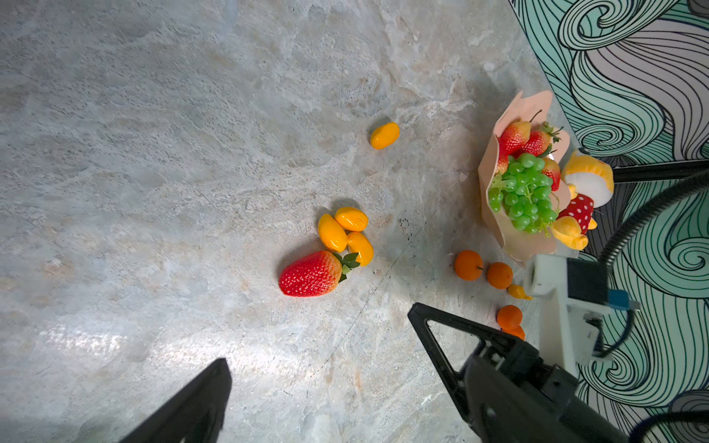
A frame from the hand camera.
[request] After flipping this image so left swaps with right, is the fruit bowl seen at (520,245) on the left or right?
[reply] left
[request] Is the fruit bowl seen at (520,245) neither right of the centre nor in the exact middle of the photo?
[reply] no
